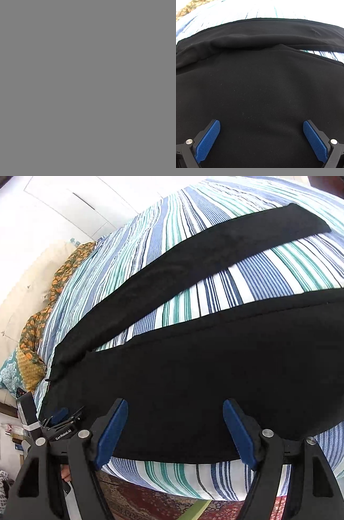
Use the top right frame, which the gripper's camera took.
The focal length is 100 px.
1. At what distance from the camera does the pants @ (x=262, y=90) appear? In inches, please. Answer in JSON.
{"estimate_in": 4.6}
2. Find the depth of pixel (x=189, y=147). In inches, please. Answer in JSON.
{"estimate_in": 1.9}
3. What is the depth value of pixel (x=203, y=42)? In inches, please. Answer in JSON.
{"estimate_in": 6.5}
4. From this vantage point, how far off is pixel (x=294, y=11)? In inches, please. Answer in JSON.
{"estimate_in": 13.1}
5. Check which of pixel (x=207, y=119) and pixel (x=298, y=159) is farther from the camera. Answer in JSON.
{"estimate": "pixel (x=207, y=119)"}
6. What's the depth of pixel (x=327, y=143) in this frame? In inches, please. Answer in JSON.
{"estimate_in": 2.1}
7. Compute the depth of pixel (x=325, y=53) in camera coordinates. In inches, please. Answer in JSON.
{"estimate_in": 6.7}
